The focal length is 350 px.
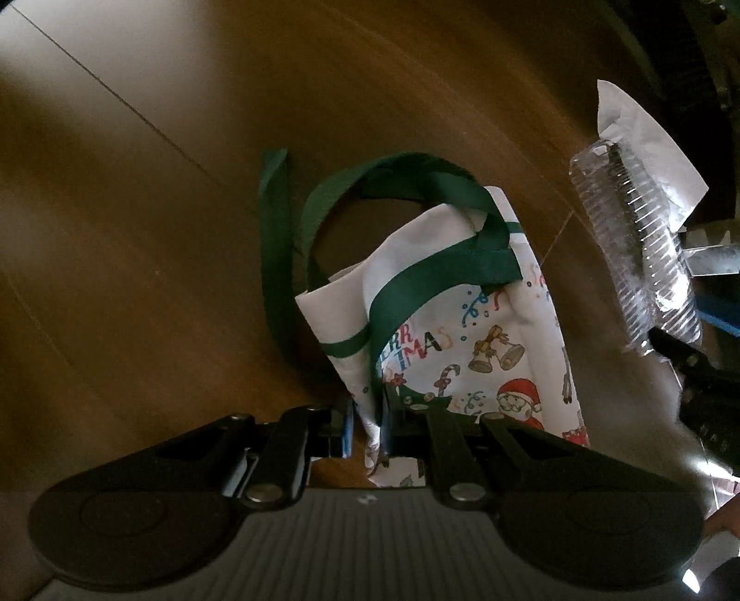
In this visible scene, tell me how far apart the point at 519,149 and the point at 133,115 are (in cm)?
22.7

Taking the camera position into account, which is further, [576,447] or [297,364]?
[297,364]

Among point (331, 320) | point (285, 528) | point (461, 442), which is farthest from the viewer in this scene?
point (331, 320)

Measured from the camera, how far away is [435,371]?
14.6 centimetres

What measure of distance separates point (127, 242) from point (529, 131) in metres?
0.240

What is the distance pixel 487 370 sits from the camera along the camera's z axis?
0.149 meters

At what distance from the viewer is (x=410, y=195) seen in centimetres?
16.5

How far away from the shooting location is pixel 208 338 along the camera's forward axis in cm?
15.6

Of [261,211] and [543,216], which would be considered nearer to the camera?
[261,211]

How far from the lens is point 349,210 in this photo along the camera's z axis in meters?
0.164

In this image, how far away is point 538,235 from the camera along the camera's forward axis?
182 millimetres

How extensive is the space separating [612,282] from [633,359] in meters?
0.066

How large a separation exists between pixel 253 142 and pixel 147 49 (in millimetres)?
113

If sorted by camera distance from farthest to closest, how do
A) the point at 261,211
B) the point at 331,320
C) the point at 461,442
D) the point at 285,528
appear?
the point at 261,211
the point at 331,320
the point at 461,442
the point at 285,528

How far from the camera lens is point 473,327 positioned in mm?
148

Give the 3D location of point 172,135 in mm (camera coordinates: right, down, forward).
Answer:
(-104, -91, 147)

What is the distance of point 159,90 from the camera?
14.2cm

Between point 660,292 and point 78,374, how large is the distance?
14.44 inches

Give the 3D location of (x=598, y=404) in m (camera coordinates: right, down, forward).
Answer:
(0.164, 0.069, 0.198)

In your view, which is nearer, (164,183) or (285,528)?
(285,528)

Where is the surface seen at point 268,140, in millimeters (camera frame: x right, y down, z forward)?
(-50, -84, 157)

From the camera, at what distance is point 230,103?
15.2cm

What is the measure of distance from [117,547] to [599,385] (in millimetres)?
260
